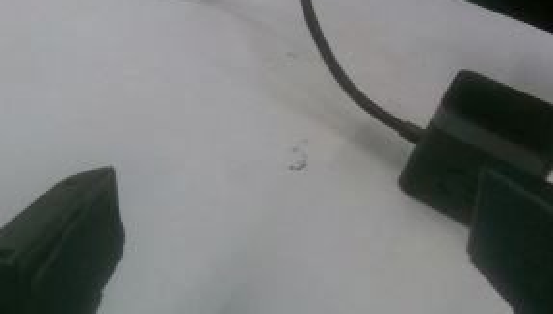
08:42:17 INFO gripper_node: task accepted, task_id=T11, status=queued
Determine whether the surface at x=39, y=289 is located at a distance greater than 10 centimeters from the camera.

No

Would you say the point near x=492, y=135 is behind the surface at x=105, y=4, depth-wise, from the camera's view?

No

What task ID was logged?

The logged task ID is T11.

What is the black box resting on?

A white surface

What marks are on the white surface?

Small dark specks and smudges

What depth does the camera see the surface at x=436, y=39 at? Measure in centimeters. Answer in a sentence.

The estimated depth of the surface at x=436, y=39 from the camera is 42.6 centimeters.

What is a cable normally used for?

Carrying power or data

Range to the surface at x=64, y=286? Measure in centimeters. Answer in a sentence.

Relative to the camera, the surface at x=64, y=286 sits at a depth of 6.7 centimeters.

